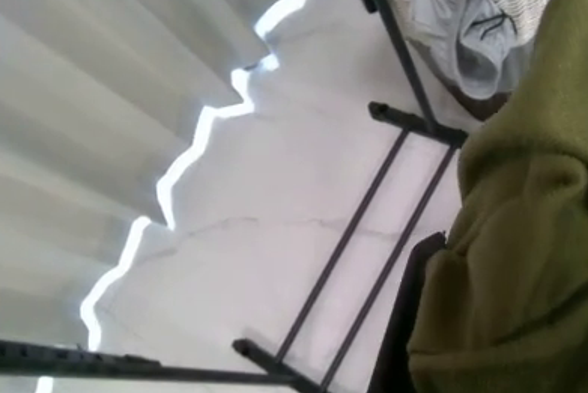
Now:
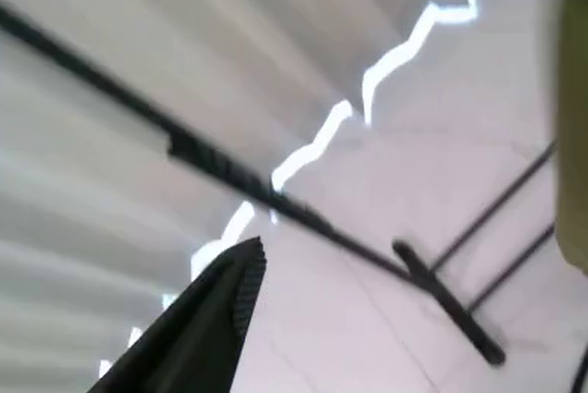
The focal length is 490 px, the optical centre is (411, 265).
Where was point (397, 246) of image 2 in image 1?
[240, 347]
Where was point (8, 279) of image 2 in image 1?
out of view
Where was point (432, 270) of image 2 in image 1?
[279, 359]
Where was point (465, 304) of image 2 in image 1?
[318, 381]
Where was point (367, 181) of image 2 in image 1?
[189, 288]
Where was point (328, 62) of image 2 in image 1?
[114, 182]
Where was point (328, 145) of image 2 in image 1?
[134, 259]
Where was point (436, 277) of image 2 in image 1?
[284, 364]
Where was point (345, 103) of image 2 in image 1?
[142, 218]
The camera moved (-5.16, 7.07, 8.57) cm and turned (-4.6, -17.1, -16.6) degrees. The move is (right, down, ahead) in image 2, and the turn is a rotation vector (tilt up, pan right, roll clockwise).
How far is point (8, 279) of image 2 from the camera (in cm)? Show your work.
Same point in image 1: out of view, so can't triangulate
Depth ≈ 119.6 cm
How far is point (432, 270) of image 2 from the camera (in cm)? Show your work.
Same point in image 1: (279, 359)
Lens distortion: small
Without the rotation = (279, 359) rotated by (4.6, 17.1, 16.6) degrees = (412, 297)
Parallax in y = 297 − 270 = 27 px
Pixels from centre = 297 − 265 = 32 px
Depth = (focal length × move down − pixels from centre × move ahead) / parallax = (490 × 7.07 − 32 × 8.57) / 27 = (3464.3 − 274.24) / 27 = 3190.06 / 27 = 118.2 cm
